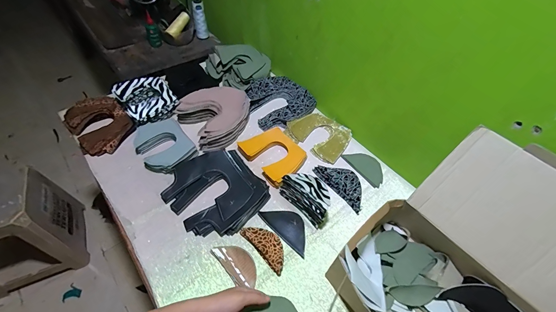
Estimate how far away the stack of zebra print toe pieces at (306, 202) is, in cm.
60.9
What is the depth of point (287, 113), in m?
0.81
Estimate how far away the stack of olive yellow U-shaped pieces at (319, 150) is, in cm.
76.7
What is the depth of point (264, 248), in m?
0.56
